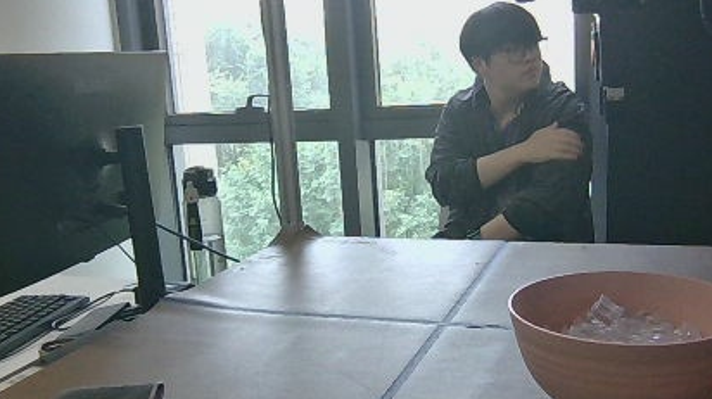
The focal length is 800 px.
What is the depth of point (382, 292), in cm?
109.5
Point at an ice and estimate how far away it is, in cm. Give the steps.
Location: (609, 323)
Edge pixels: (586, 314), (698, 333)
Size in pixels = sqrt((698 - 586)^2 + (333 - 314)^2) = 114 px
Real size ≈ 9.9 cm
Distance = focal length * real size / size in pixels = 800 * 9.9 / 114 = 69.5 cm
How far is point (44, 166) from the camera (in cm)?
111.2
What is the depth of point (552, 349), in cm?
64.1
